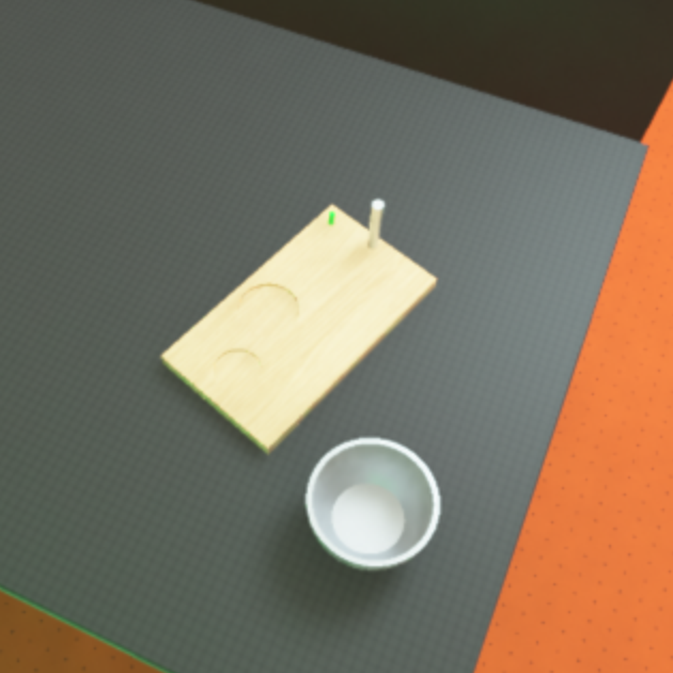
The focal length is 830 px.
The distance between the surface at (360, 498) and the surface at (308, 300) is 18 centimeters.
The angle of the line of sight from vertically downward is 30°.
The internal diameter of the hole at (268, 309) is 5 centimeters.
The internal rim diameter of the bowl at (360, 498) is 9 centimeters.
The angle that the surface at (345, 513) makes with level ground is 1°.
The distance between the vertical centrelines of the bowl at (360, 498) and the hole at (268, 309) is 20 centimeters.
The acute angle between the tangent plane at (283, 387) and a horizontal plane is 0°.
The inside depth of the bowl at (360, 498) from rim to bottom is 4 centimeters.
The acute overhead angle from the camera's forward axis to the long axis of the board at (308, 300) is 36°.
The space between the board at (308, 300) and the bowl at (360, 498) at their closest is 5 centimeters.
